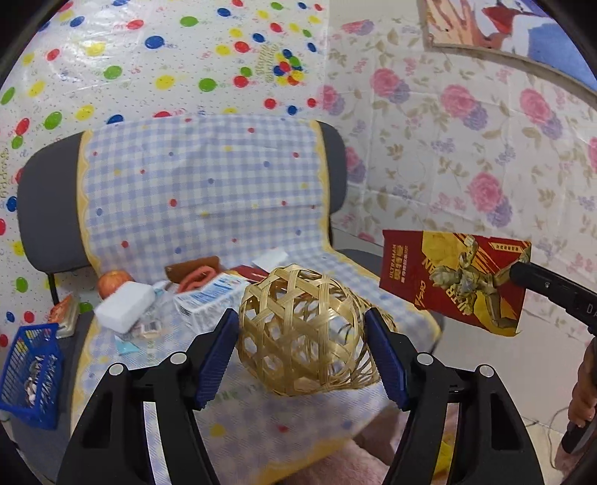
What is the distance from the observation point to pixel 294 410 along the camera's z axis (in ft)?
0.718

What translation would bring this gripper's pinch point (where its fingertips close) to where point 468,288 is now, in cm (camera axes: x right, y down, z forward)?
(15.7, -0.2, 4.1)

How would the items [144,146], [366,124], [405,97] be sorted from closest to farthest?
[144,146]
[405,97]
[366,124]

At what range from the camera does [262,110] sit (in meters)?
0.606

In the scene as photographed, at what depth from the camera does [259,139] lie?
1.539ft

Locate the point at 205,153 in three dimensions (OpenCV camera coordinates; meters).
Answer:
(-0.191, -0.202, 0.403)

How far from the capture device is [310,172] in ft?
1.782

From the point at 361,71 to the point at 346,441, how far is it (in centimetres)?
98.1

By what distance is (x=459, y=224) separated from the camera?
1.804 ft

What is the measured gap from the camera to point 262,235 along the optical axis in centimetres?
52.6

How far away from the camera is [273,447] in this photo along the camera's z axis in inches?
7.59

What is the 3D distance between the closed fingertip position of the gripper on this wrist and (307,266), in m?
0.387

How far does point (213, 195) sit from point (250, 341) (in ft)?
1.290

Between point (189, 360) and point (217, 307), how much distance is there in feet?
0.763

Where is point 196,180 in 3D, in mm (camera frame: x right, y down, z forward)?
(-205, -145, 404)

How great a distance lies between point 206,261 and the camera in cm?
38.3

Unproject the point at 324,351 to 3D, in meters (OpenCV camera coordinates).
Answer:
(0.010, 0.043, 0.094)

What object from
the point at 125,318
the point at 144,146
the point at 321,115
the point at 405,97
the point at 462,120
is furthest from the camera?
the point at 321,115

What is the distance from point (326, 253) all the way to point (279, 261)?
0.162 metres

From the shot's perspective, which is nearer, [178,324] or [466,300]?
[466,300]

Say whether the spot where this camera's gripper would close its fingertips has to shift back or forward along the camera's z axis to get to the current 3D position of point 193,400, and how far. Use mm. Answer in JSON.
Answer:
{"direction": "back", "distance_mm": 73}

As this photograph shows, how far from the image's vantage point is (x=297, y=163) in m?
0.525

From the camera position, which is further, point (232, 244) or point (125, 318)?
point (232, 244)

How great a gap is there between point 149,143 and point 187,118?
0.101 m

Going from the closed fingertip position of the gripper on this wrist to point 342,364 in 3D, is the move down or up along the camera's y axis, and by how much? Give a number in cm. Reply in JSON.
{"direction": "down", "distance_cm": 1.9}

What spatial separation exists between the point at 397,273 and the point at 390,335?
182 mm
